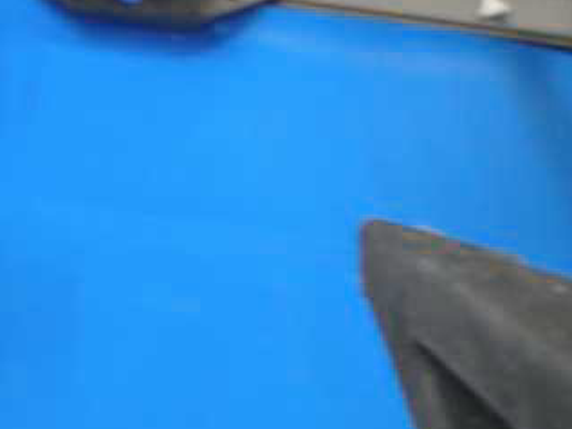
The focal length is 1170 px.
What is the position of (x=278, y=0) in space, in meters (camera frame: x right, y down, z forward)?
(-0.005, -0.146, 0.798)

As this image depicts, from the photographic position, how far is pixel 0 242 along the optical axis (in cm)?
56.8

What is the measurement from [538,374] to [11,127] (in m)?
0.570

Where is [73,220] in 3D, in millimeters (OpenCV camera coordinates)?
(-108, 3, 592)

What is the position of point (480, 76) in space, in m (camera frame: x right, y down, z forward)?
(0.128, -0.091, 0.782)

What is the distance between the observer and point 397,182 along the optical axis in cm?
67.6

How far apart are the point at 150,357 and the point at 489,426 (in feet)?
1.357

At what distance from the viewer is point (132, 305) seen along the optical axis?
21.89 inches

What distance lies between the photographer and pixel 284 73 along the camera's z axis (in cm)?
74.0

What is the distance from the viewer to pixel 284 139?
686 mm

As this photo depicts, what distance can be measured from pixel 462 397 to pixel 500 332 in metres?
0.025

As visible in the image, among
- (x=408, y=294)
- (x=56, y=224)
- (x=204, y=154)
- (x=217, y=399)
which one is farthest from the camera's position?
(x=204, y=154)

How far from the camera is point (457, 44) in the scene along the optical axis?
2.656 ft

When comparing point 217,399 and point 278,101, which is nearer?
point 217,399

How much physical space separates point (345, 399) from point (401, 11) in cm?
37.1

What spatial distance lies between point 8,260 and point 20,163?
3.08 inches

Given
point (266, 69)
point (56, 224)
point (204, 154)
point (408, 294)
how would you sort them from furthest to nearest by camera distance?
1. point (266, 69)
2. point (204, 154)
3. point (56, 224)
4. point (408, 294)

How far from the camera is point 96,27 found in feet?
2.425

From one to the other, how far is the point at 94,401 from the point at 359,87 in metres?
0.316

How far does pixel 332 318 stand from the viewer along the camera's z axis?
581 mm

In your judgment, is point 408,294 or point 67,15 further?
point 67,15

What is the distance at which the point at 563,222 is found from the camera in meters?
0.679

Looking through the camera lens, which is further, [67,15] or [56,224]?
[67,15]
